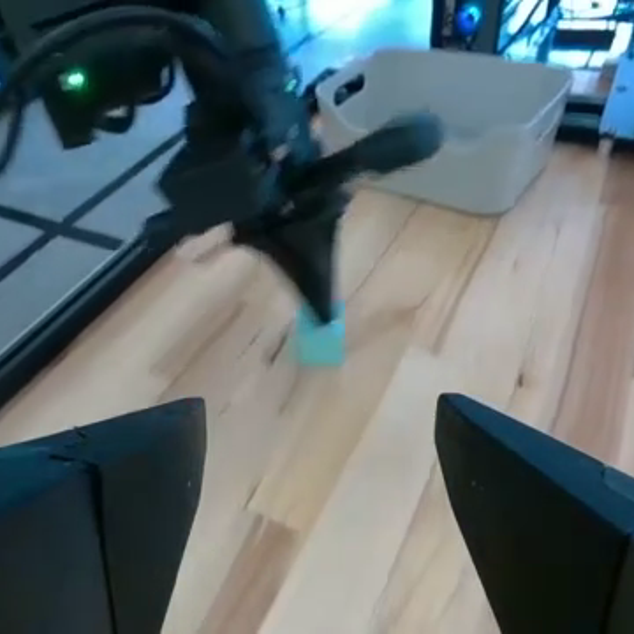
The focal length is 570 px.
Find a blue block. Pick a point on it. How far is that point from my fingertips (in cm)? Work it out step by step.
Where the fingertips would meet: pixel (319, 422), depth ≈ 11.0 cm
Blue block: pixel (321, 337), depth ≈ 37.7 cm
Forward = object depth − fingertip depth = 37.7 − 11.0 = 26.7 cm
Right of the fingertips ≈ 2.6 cm
Down from the fingertips ≈ -0.9 cm
Total distance = √(forward² + right² + down²) = √(26.7² + 2.6² + (-0.9)²) = 26.8 cm
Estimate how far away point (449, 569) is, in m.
0.275
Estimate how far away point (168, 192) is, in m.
0.278
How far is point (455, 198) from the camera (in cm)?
48.2
